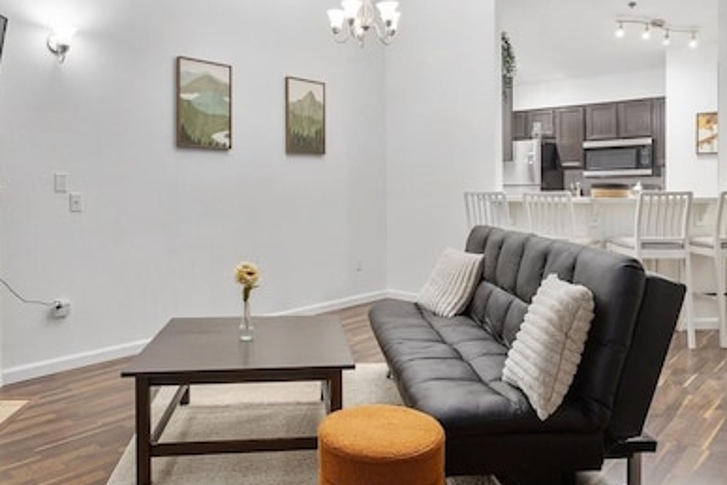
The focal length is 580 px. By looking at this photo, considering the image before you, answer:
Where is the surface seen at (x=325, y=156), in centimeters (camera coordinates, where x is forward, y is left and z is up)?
(512, 34, 77)

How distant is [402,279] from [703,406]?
2997 millimetres

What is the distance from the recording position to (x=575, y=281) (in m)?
2.25

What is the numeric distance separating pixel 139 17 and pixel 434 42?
2.70m

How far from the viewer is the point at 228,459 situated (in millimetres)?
2444

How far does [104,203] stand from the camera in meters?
3.69

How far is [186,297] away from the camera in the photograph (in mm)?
4181

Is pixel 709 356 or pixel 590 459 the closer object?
pixel 590 459

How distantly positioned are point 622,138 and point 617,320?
6250 millimetres

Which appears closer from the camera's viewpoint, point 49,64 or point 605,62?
point 49,64

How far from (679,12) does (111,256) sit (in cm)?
550

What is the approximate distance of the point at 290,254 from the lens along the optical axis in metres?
4.84

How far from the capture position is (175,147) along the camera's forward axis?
4.02 meters

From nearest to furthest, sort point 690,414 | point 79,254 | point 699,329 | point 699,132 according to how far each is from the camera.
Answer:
point 690,414 < point 79,254 < point 699,329 < point 699,132

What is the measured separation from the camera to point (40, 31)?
3.32 m

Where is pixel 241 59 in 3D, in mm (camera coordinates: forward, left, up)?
(4392, 951, 1422)

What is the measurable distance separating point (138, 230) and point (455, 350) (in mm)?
2357

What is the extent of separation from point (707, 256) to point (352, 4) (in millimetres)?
3256

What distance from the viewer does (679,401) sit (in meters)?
3.18

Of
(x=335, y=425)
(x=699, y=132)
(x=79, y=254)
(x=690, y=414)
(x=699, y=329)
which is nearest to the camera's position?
(x=335, y=425)

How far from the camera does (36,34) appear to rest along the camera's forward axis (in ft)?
10.8

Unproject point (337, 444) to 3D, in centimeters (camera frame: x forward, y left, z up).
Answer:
(163, 8, -55)

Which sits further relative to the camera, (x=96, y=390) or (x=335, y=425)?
(x=96, y=390)
